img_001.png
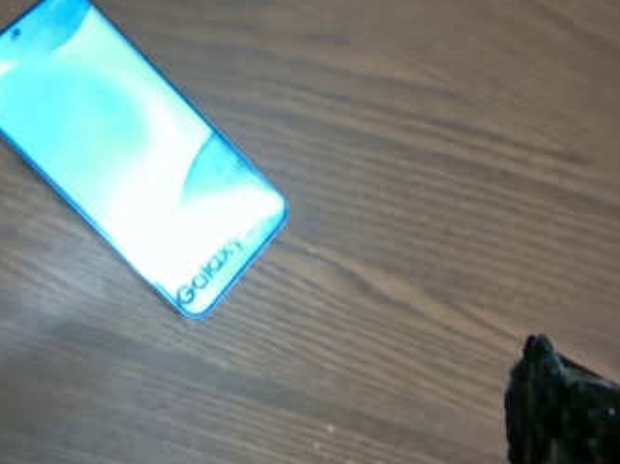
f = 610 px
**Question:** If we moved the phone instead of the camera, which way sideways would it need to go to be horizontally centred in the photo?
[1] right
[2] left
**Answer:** [1] right

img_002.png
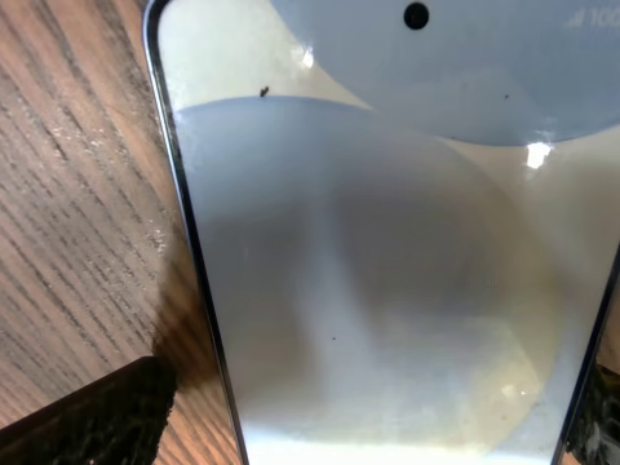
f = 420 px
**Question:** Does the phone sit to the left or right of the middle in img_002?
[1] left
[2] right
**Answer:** [2] right

